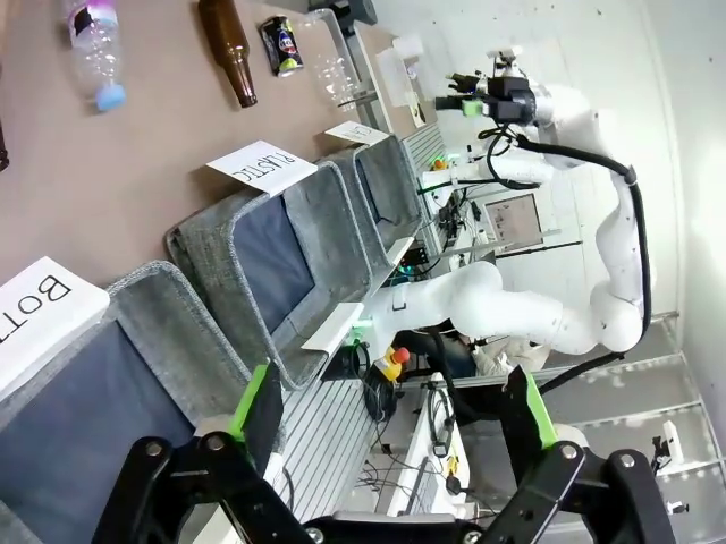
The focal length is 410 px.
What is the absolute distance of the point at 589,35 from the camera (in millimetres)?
1861

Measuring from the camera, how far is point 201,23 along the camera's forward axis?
0.467 m

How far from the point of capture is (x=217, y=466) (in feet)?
0.278

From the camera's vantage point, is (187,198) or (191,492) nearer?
(191,492)

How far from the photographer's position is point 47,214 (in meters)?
0.277

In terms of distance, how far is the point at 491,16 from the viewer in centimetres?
197.2

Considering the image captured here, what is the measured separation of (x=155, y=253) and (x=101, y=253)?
7.1 cm

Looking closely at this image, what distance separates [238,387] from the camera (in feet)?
1.216

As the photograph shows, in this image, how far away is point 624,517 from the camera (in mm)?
70

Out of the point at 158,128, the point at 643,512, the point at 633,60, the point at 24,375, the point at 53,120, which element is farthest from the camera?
the point at 633,60

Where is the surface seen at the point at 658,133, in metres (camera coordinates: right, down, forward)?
(1.817, -1.010, 2.003)

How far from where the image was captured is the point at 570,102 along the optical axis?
63.4cm

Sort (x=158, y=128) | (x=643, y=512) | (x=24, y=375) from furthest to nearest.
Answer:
(x=158, y=128), (x=24, y=375), (x=643, y=512)

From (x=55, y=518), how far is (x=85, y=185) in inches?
12.29

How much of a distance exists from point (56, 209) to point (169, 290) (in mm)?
136

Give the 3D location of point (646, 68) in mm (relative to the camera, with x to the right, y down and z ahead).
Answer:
(1691, -1381, 1843)

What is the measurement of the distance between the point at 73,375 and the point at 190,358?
0.398 ft

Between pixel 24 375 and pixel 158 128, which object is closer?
pixel 24 375

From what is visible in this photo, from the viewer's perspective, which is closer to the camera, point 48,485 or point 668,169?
point 48,485

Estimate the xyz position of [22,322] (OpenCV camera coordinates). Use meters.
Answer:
(-0.245, 0.021, 0.211)

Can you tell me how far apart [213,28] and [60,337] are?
464 millimetres

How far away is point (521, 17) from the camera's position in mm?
1932

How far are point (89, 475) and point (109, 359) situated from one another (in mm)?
116
